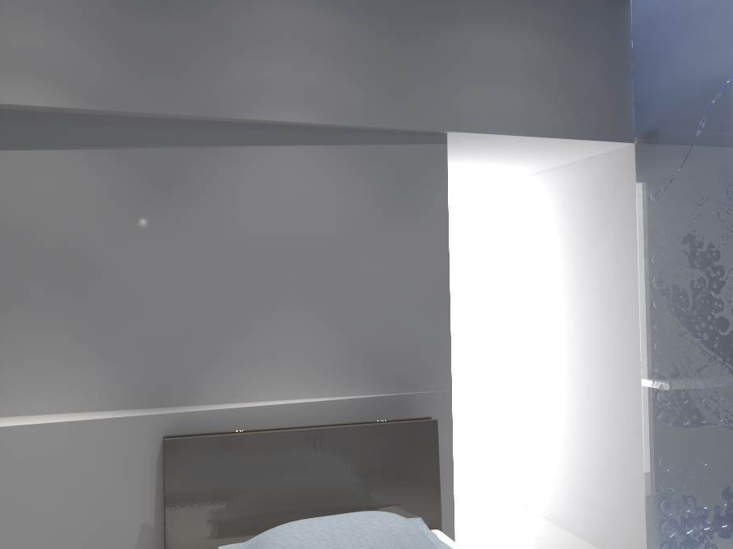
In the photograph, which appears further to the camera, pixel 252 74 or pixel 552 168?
pixel 552 168

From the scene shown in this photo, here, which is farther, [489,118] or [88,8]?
[489,118]

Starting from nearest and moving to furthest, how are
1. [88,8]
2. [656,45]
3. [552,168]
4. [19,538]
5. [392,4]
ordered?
[19,538] → [88,8] → [392,4] → [656,45] → [552,168]

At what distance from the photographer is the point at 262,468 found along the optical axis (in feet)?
8.52

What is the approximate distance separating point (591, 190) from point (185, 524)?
2521 mm

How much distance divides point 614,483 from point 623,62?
2031 mm

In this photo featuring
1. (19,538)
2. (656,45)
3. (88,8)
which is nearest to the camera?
(19,538)

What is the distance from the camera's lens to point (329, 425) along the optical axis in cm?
275

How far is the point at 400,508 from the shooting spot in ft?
9.00

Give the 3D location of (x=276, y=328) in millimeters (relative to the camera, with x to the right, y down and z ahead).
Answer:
(-356, 212, 2853)

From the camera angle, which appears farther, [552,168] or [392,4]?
[552,168]

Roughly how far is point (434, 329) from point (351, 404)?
19.0 inches

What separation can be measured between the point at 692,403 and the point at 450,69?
5.69 feet

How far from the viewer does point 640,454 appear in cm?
339

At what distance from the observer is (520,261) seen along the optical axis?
4.41m

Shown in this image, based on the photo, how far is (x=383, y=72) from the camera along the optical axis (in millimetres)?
2976

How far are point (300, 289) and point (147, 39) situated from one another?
111cm

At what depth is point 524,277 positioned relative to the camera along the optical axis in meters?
4.37

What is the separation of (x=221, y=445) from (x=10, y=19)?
1.67m

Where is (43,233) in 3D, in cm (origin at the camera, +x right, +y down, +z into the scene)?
(-117, -15, 260)

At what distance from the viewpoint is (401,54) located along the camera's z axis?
3005 mm

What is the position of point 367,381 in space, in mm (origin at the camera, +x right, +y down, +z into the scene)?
(5, 440, 2963)

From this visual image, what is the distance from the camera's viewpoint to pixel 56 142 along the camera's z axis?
2621 millimetres
